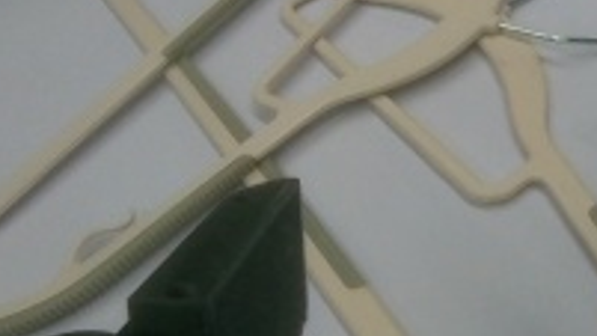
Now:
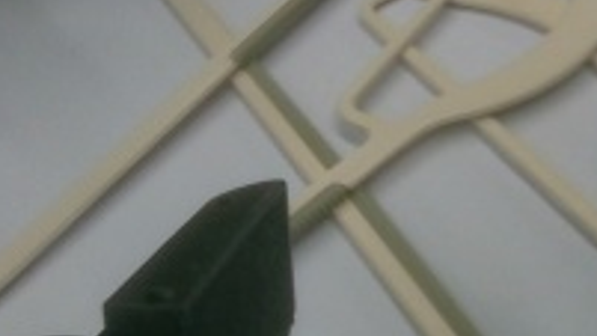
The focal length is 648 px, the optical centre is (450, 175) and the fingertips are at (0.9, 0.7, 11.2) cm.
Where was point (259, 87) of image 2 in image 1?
[187, 78]
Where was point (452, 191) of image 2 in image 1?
[346, 158]
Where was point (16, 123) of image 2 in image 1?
out of view
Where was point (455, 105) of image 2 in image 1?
[354, 86]
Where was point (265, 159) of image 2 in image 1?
[191, 139]
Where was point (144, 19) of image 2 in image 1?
[92, 24]
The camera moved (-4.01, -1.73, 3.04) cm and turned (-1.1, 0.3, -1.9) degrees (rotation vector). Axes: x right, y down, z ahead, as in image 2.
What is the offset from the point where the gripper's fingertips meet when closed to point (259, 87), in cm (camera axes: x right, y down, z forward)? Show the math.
Match in image 1: (187, 78)
Lens distortion: small
Without the rotation = (187, 78) rotated by (1.1, -0.3, 1.9) degrees = (186, 56)
Parallax in x = 186 - 259 = -73 px
Pixels from centre = 186 - 450 = -264 px
Depth = (focal length * move right - pixels from centre * move ahead) / parallax = (648 * (-4.01) - (-264) * 3.04) / (-73) = (-2598.48 - (-802.56)) / (-73) = -1795.92 / (-73) = 24.6 cm
Right of the camera = (x - centre x) * depth / focal length = (259 - 450) * 24.6 / 648 = -7.3 cm
Down from the camera = (y - centre y) * depth / focal length = (87 - 175) * 24.6 / 648 = -3.3 cm
Offset = (right, down, depth) - fingertips = (-7.3, -3.3, 24.6) - (0.9, 0.7, 11.2) = (-8.2, -4.0, 13.4) cm
Is that point where the fingertips would close? no
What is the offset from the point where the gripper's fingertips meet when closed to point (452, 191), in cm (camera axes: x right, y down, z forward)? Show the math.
Match in image 1: (346, 158)
Lens distortion: small
Without the rotation = (346, 158) rotated by (1.1, -0.3, 1.9) degrees = (343, 142)
Parallax in x = 343 - 452 = -109 px
Pixels from centre = 343 - 450 = -107 px
Depth = (focal length * move right - pixels from centre * move ahead) / parallax = (648 * (-4.01) - (-107) * 3.04) / (-109) = (-2598.48 - (-325.28)) / (-109) = -2273.2 / (-109) = 20.9 cm
Right of the camera = (x - centre x) * depth / focal length = (452 - 450) * 20.9 / 648 = 0.1 cm
Down from the camera = (y - centre y) * depth / focal length = (191 - 175) * 20.9 / 648 = 0.5 cm
Offset = (right, down, depth) - fingertips = (0.1, 0.5, 20.9) - (0.9, 0.7, 11.2) = (-0.8, -0.2, 9.7) cm
Is that point where the fingertips would close? no
